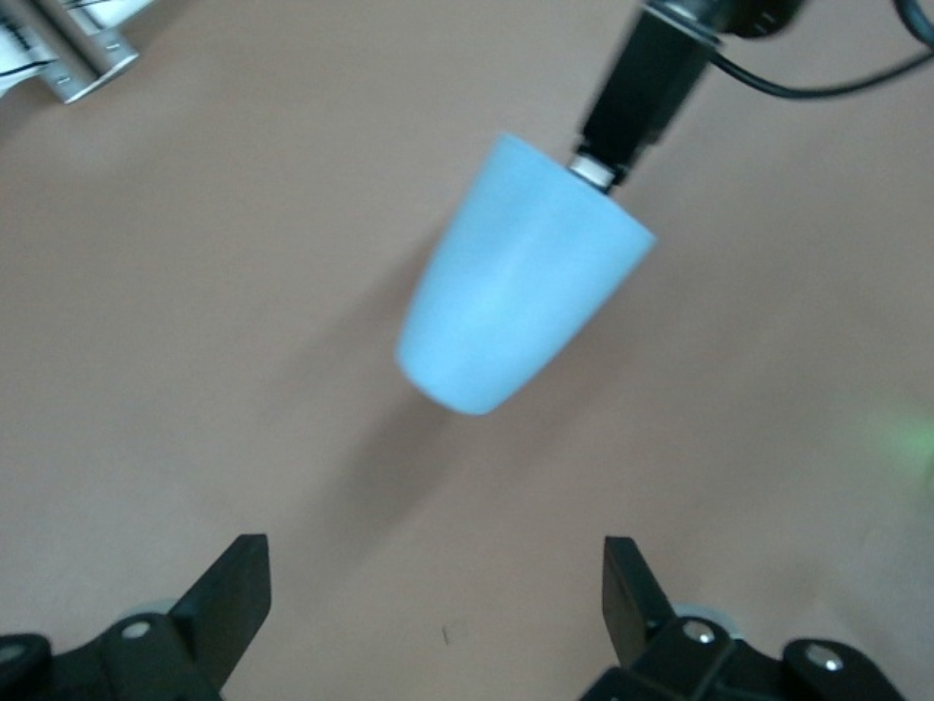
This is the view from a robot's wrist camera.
State whether the cup near column 518, row 300 appears left or right of the gripper.
(A) left (B) right
Answer: B
Is the cup near column 518, row 300 beyond where the jaws end up after a 79 millimetres advance along their pointing direction?
(A) Yes (B) No
Answer: A
Is the cup near column 518, row 300 higher or lower than the gripper's aim point in the wrist camera, and by what distance?
(A) 80 millimetres down (B) 80 millimetres up
Answer: B
